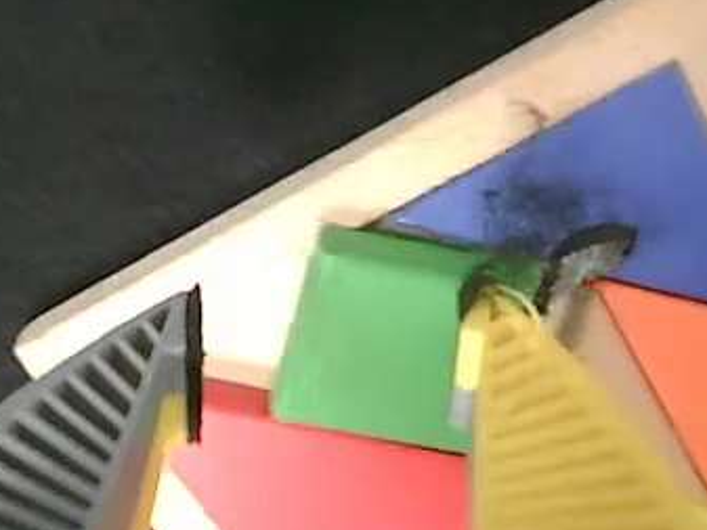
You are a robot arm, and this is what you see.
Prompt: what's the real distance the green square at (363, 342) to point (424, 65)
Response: 0.043 metres

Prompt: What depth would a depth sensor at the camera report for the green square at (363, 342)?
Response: 0.149 metres

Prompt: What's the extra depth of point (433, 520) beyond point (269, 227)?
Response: 0.024 metres

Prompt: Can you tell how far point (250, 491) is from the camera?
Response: 0.160 metres

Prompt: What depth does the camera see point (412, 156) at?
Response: 0.139 metres

